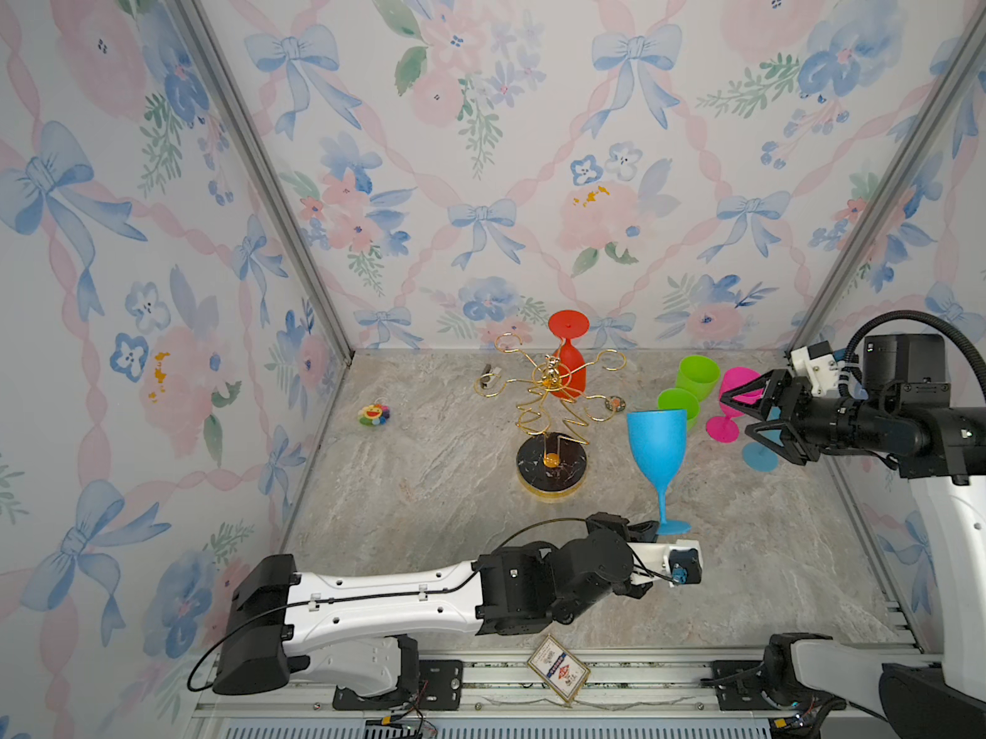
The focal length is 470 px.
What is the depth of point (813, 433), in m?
0.55
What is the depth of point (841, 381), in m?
0.58
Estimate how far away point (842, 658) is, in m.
0.56
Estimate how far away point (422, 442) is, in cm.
105.8
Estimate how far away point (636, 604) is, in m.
0.84
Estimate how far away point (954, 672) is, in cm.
40.1
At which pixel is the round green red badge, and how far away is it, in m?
(617, 405), 1.122 m
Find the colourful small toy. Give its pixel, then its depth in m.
(375, 414), 1.085 m
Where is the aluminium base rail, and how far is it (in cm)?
(727, 694), 74.6 cm
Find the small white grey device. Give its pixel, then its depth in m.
(489, 372), 1.167 m
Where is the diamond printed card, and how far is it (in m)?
(551, 660), 0.767 m
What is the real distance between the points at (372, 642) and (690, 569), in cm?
33.5
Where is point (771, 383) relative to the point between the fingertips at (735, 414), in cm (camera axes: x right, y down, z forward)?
0.8, -3.9, -8.5
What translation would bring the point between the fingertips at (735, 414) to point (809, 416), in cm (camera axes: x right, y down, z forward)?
4.4, 0.0, -10.2
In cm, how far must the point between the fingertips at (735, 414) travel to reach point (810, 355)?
11.9
